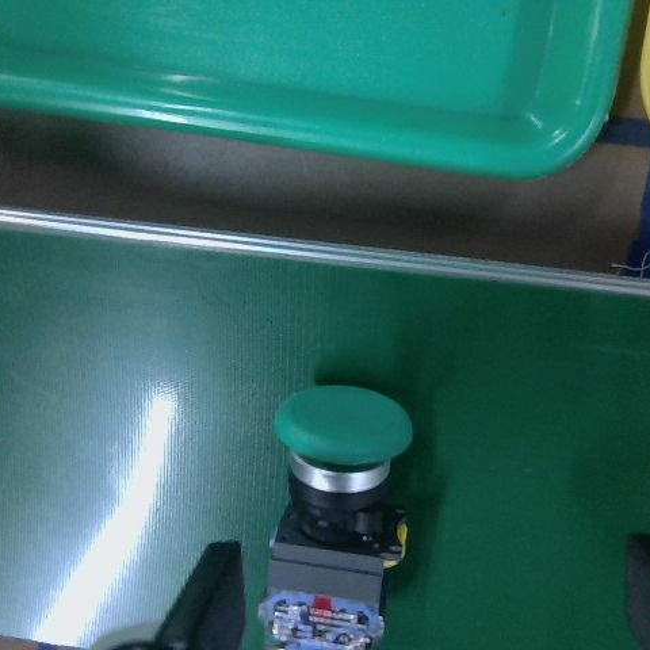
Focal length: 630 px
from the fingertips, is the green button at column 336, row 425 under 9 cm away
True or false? True.
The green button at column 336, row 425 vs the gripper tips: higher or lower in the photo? Higher.
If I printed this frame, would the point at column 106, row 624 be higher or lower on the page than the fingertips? Lower.
